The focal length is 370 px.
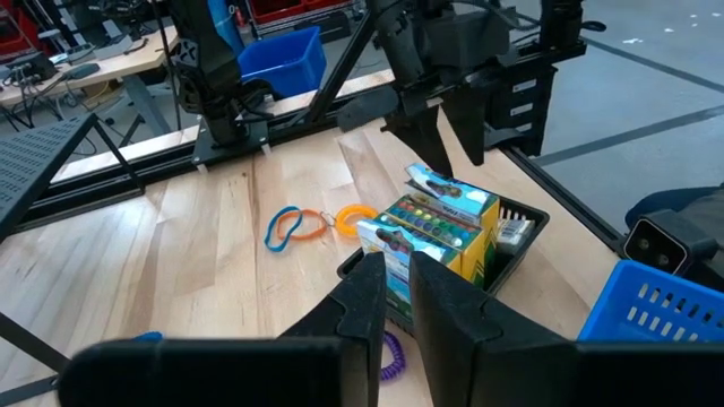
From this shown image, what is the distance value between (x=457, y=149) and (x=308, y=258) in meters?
0.254

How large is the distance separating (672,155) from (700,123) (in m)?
0.325

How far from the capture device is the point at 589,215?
1.217 ft

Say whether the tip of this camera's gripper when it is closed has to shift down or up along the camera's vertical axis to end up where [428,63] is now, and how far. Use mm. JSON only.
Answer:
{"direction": "up", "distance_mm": 136}

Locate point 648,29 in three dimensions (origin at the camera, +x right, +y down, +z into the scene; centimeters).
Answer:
(205.2, -128.2, 262.1)

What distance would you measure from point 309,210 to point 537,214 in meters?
0.263

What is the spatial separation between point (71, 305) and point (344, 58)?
0.483 meters

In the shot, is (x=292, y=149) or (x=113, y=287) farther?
(x=292, y=149)

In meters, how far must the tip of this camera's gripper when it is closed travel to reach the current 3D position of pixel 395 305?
0.191

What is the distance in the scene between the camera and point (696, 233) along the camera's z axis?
0.269 meters

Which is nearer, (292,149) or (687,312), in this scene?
(687,312)

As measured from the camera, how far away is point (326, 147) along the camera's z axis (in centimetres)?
57.5

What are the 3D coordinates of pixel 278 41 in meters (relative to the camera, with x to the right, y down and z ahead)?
(-0.465, -0.896, 1.968)

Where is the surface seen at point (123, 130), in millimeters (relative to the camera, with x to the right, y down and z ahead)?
(-1803, -572, 2713)

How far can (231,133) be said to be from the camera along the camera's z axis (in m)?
0.582

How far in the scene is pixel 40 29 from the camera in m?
3.002

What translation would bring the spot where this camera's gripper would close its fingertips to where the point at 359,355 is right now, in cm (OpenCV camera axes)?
(-1.1, 0.2, -5.8)

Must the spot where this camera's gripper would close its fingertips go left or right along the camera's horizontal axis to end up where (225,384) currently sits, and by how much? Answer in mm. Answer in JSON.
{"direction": "left", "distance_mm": 24}

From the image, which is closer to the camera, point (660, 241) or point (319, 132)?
point (660, 241)

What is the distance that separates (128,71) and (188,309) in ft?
4.868

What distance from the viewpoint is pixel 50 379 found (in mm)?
342

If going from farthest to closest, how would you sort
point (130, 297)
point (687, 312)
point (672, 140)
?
point (672, 140)
point (130, 297)
point (687, 312)

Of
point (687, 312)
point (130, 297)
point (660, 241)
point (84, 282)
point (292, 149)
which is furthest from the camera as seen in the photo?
point (292, 149)

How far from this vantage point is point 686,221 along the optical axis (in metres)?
0.280

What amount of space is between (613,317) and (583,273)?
0.205 feet

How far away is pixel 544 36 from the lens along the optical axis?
2.111 ft

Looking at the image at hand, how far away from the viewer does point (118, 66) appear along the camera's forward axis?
4.965 ft
